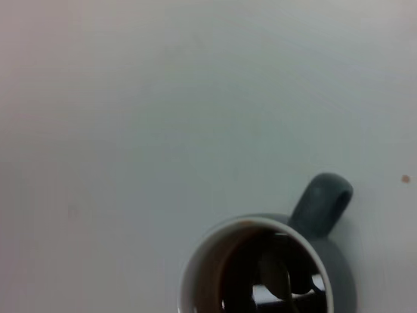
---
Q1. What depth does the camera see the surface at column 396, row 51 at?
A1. 31.1 centimetres

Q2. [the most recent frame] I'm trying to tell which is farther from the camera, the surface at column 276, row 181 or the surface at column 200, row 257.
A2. The surface at column 276, row 181

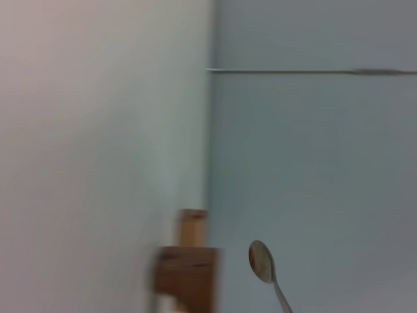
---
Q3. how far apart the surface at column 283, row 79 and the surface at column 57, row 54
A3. 37.4 centimetres

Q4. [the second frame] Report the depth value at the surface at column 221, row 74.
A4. 44.8 centimetres

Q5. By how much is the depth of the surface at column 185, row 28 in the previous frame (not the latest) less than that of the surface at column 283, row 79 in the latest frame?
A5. 6.7 centimetres

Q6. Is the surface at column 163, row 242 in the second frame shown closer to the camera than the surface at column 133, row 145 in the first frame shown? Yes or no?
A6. Yes

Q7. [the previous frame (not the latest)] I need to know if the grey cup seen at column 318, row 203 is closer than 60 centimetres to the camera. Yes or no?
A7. Yes

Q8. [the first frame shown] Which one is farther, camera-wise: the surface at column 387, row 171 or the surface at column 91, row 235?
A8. The surface at column 91, row 235

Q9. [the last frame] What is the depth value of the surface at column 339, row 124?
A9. 44.6 centimetres

